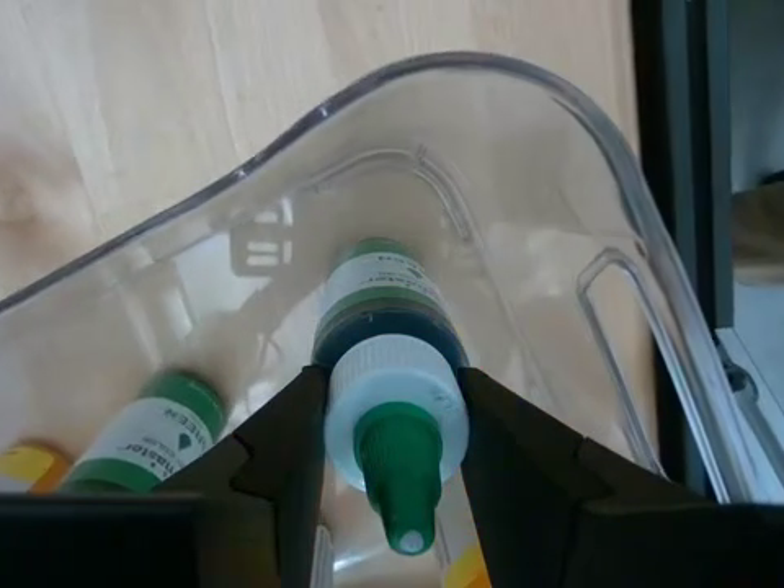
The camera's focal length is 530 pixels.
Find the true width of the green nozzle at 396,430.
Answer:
11mm
